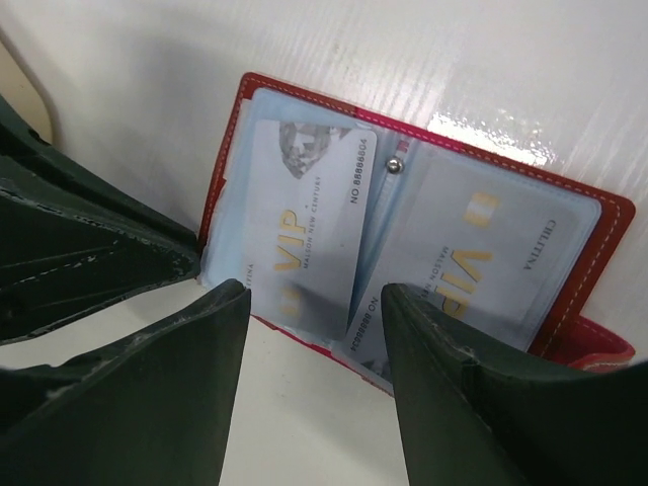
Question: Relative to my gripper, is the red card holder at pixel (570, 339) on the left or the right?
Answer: Right

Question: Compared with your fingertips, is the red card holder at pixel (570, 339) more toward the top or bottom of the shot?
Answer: Bottom

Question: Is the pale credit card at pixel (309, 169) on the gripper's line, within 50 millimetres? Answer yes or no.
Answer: Yes

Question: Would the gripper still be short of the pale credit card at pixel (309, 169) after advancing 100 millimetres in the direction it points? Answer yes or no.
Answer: No

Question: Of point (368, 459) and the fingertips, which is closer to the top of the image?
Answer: The fingertips

